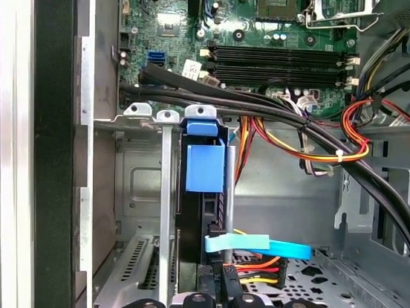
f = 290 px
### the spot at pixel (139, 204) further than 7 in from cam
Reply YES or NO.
YES

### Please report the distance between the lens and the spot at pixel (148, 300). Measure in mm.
110 mm

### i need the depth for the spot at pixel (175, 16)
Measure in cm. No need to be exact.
30 cm

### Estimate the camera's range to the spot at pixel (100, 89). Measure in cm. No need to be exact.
24 cm

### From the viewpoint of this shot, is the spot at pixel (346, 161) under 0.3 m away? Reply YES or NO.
YES

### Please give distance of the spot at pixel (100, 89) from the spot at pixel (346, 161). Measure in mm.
202 mm

